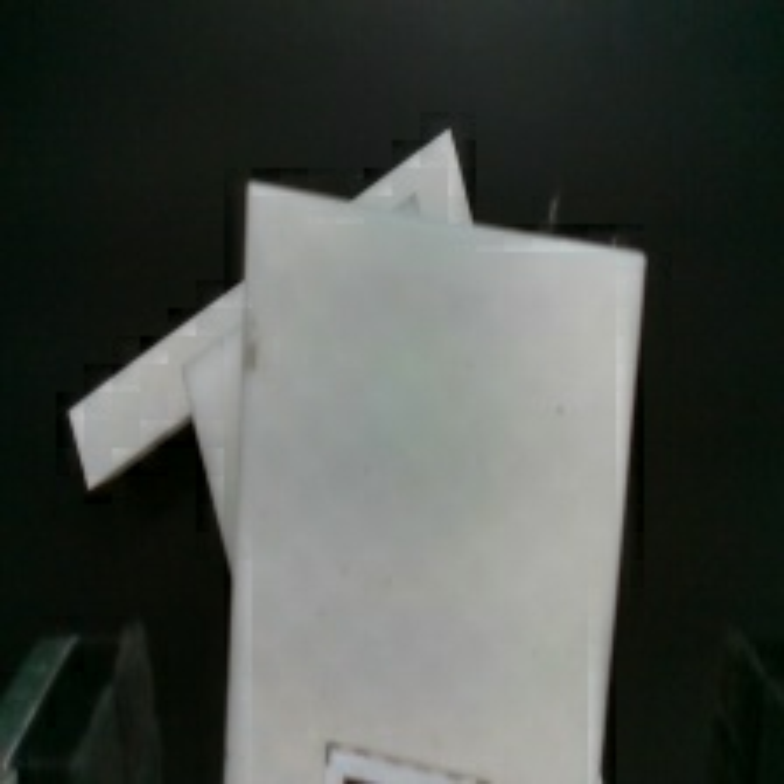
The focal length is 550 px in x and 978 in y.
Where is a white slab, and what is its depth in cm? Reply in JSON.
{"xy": [435, 418], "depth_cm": 8.2}
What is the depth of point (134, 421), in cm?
22.7
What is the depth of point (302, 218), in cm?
7.9
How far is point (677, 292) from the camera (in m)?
0.262
